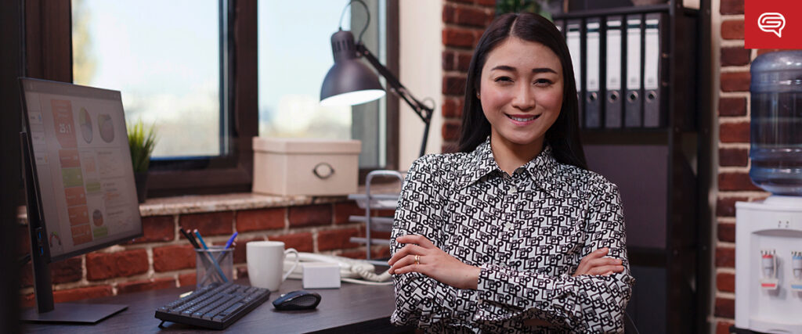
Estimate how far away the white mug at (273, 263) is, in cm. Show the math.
Endpoints: (246, 263), (299, 263)
Physical span: about 12.0 cm
Span in the image = 299 - 246 = 53 px
Focal length: about 720 px
Distance from the camera = focal length * physical span / span in the image = 720 * 12.0 / 53 = 163.0 cm
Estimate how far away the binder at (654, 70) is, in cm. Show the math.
Endpoints: (653, 19), (652, 127)
Physical span: about 33.8 cm
Span in the image = sqrt((653 - 652)^2 + (127 - 19)^2) = 108 px
Distance from the camera = focal length * physical span / span in the image = 720 * 33.8 / 108 = 225.3 cm
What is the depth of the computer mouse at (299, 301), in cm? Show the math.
Endpoints: (273, 300), (321, 300)
Physical span: about 9.7 cm
Span in the image = 321 - 273 = 48 px
Distance from the camera = focal length * physical span / span in the image = 720 * 9.7 / 48 = 145.5 cm
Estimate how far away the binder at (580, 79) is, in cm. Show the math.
Endpoints: (580, 20), (580, 125)
Physical span: about 34.2 cm
Span in the image = 125 - 20 = 105 px
Distance from the camera = focal length * physical span / span in the image = 720 * 34.2 / 105 = 234.5 cm
